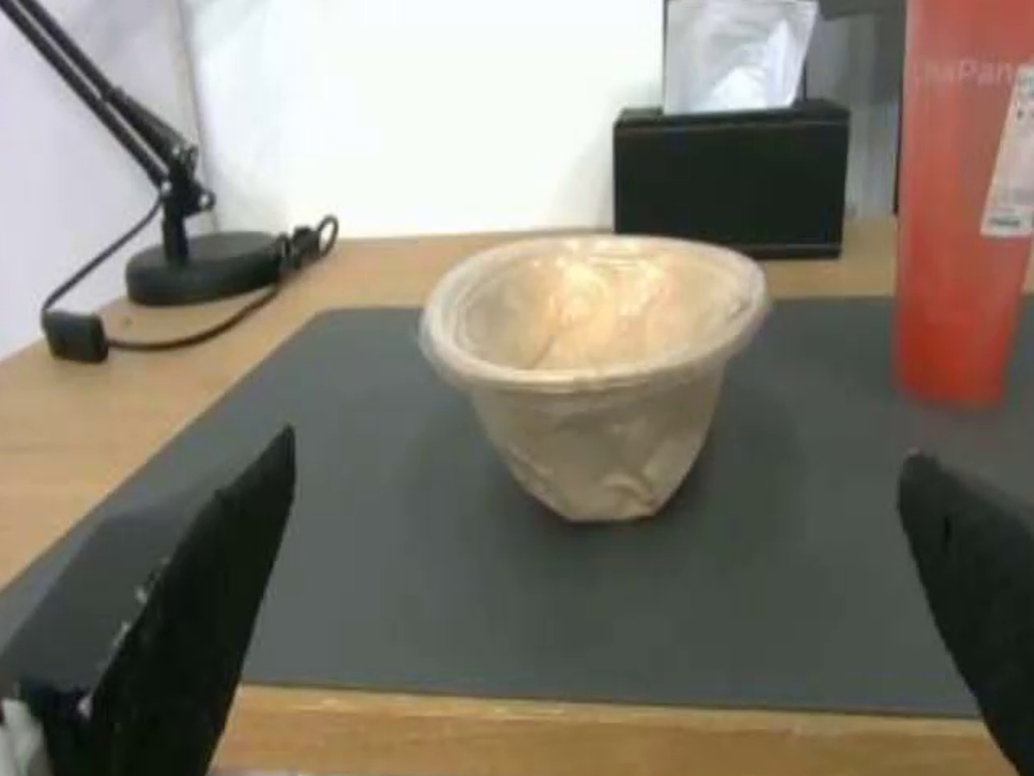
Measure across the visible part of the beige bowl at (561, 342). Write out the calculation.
Real size: about 13.2 cm
Endpoints: (438, 284), (711, 413)
Size in the image = sqrt((711 - 438)^2 + (413 - 284)^2) = 302 px
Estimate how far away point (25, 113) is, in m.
0.878
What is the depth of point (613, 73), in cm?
81.9
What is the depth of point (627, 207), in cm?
68.8
